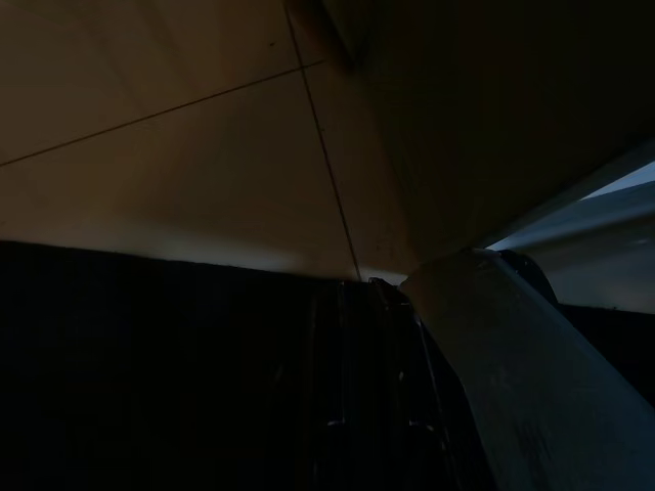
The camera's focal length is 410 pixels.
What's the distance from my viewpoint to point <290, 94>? 54.6 centimetres
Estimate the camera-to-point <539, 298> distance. 17.5 centimetres
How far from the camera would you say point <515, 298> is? 17.5 centimetres
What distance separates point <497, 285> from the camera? 19.0 centimetres
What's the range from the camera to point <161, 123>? 56.9 centimetres
